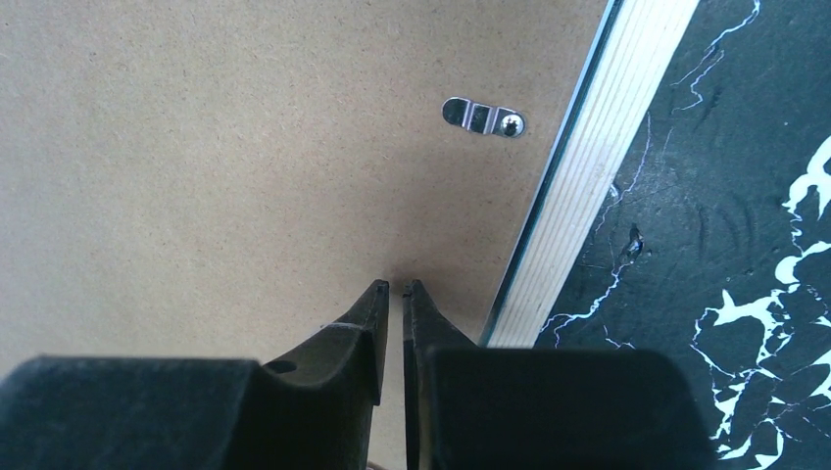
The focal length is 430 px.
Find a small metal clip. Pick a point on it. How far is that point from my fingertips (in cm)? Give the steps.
Where the fingertips would meet: pixel (393, 289), depth ≈ 14.9 cm
Small metal clip: pixel (486, 119), depth ≈ 13.0 cm
Forward = object depth − fingertip depth = 13.0 − 14.9 = -1.9 cm
Right of the fingertips ≈ 2.9 cm
Down from the fingertips ≈ -5.4 cm
Total distance = √(forward² + right² + down²) = √((-1.9)² + 2.9² + (-5.4)²) = 6.4 cm
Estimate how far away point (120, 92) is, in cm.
15.5
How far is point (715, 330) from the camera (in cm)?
14.7
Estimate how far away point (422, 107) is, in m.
0.132
